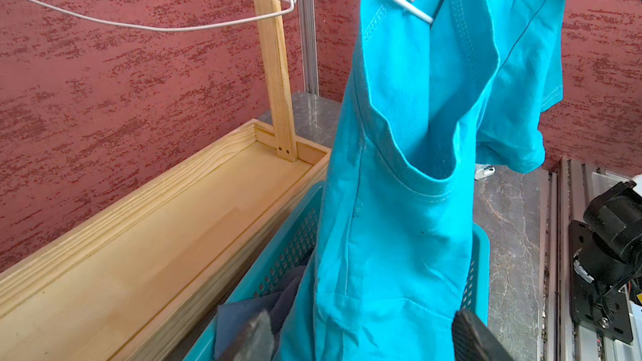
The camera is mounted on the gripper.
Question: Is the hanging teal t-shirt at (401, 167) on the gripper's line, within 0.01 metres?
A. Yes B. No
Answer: B

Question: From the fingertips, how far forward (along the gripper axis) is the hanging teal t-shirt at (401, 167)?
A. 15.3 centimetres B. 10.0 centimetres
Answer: B

